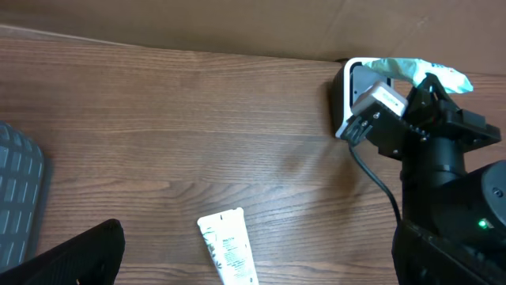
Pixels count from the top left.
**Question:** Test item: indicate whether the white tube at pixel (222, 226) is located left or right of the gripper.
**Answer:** Left

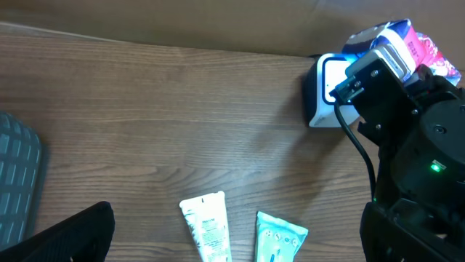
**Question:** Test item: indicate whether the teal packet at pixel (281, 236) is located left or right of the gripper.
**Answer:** Right

